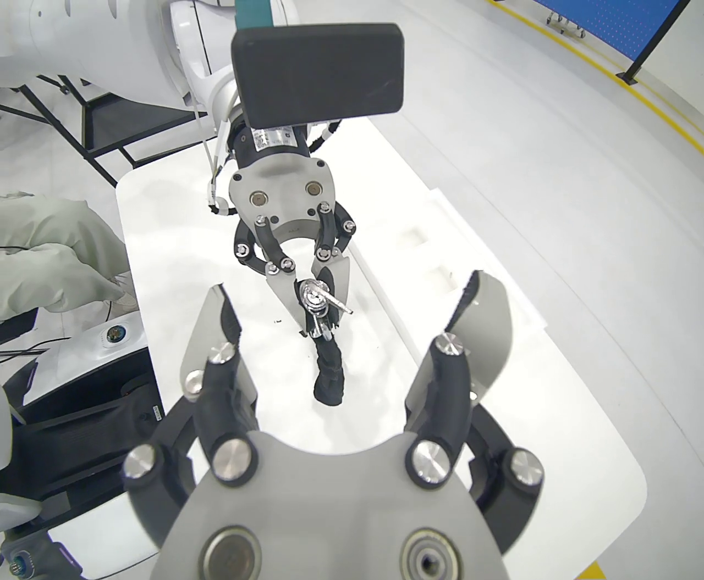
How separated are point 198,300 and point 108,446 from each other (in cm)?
52.6

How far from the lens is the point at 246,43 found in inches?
3.39

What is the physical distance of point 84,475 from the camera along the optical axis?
1.801 feet

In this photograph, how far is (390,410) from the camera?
0.385 m

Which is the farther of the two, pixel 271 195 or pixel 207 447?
pixel 271 195

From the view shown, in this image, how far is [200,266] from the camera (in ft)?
1.567

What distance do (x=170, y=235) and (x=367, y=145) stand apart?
0.455 meters

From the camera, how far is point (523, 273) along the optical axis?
1100 millimetres

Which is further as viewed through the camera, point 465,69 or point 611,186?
point 465,69

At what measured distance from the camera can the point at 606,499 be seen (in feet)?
1.076

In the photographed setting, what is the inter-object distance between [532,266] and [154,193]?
136.6cm

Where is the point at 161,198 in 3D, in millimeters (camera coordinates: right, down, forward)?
(-379, -172, 540)

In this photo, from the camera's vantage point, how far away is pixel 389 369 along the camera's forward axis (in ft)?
1.337

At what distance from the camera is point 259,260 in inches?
7.25

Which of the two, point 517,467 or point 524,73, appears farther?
point 524,73

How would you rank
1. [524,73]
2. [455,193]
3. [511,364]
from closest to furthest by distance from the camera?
[511,364]
[455,193]
[524,73]

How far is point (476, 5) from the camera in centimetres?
198.9

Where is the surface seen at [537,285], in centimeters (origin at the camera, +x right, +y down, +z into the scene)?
(83.4, 2.2, 107.9)

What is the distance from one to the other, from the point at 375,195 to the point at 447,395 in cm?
50.4

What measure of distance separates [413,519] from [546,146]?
6.244 feet

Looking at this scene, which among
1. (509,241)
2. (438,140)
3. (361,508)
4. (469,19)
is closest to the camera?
(361,508)

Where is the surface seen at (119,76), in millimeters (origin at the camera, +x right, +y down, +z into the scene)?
(-194, -178, 210)

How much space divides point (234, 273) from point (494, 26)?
108.96 inches
